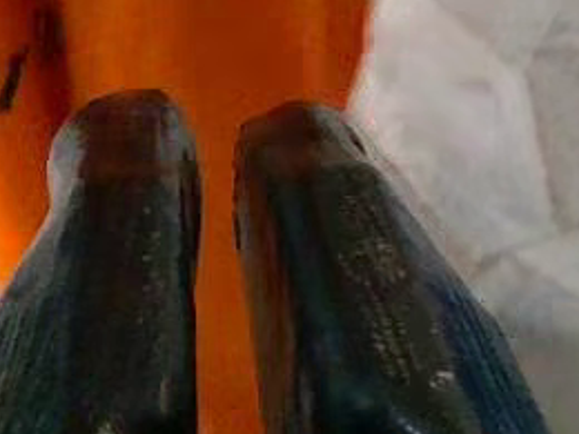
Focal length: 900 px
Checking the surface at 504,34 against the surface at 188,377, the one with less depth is the surface at 188,377.
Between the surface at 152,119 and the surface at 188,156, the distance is 0.5 cm.
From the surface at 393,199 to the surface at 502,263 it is 68.6 cm.
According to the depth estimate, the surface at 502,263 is 74.5 cm from the camera.
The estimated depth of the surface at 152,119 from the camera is 9.0 cm.
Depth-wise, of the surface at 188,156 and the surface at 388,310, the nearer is the surface at 388,310.
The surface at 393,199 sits 7.8 cm from the camera.
